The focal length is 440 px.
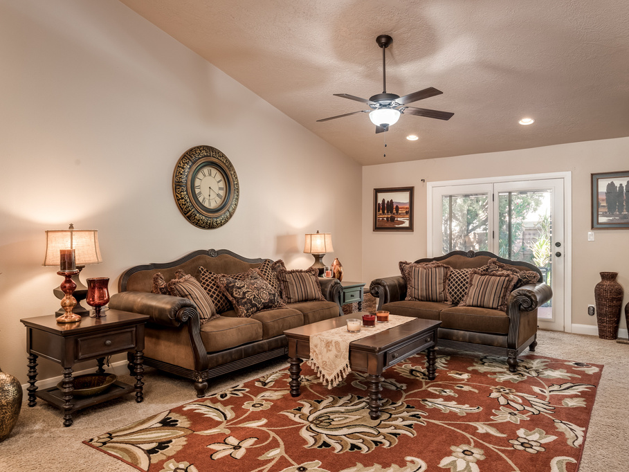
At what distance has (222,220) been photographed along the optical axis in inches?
187

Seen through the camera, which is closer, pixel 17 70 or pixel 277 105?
pixel 17 70

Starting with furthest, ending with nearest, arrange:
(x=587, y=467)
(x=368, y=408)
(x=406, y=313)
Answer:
(x=406, y=313) → (x=368, y=408) → (x=587, y=467)

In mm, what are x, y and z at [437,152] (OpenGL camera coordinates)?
(1782, 1205, -6294)

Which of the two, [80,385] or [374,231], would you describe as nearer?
[80,385]

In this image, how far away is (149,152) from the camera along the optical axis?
13.5 feet

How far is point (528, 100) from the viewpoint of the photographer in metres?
4.50

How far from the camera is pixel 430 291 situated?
4.89 metres

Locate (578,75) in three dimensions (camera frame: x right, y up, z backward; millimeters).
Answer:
(2377, 1444, -3918)

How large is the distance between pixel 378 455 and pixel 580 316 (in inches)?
171

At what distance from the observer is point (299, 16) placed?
363cm

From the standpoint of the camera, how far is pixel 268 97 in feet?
17.2

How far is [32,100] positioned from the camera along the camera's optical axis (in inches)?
131

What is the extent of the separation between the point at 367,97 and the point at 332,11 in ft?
4.80

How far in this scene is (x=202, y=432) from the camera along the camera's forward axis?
8.79 feet

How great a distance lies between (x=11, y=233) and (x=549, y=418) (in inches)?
157

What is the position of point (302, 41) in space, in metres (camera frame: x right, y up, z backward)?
(-0.11, 1.77, -3.97)

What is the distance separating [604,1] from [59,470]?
4.41m

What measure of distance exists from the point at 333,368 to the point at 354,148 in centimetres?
416

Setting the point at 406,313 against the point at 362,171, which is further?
the point at 362,171

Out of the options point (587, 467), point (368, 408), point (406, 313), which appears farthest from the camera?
point (406, 313)

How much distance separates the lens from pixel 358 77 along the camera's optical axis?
443 cm

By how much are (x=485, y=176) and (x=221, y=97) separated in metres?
3.74
